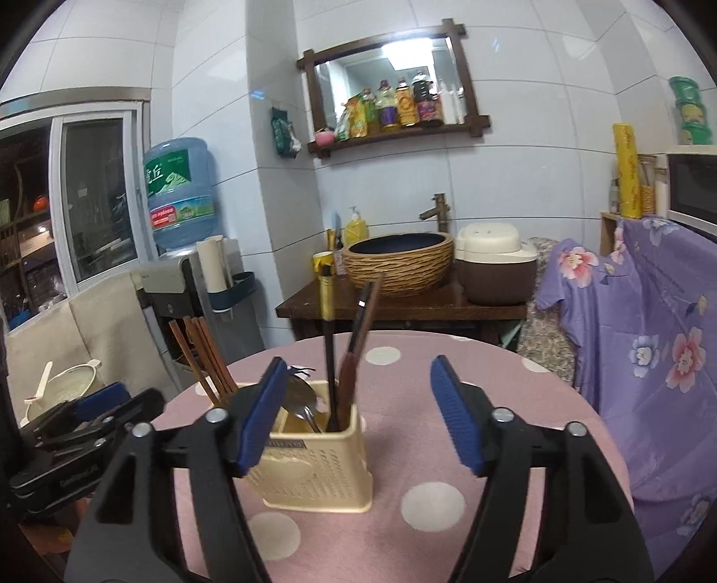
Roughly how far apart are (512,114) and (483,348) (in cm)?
95.0

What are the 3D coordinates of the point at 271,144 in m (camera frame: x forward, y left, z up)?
(0.889, 0.324, 0.541)

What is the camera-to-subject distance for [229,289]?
80.7cm

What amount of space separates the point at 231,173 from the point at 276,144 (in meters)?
0.198

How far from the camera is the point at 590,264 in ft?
1.758

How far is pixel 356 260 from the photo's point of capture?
81.9 cm

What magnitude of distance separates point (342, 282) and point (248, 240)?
396 mm

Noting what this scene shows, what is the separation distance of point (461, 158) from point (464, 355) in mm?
829

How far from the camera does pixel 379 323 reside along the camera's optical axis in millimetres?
836

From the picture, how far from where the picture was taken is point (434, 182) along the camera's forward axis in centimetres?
103.8

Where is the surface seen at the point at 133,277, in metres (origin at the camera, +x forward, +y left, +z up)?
(0.815, 0.887, 0.048)

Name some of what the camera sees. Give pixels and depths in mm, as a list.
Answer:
- metal spoon (300, 399): 233 mm
- rice cooker (495, 265): 606 mm

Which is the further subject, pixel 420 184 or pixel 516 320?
pixel 420 184

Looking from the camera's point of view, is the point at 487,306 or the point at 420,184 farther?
the point at 420,184

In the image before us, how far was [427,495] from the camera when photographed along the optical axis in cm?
24.6

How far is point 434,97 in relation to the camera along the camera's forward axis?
2.693 feet

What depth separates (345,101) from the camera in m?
1.028
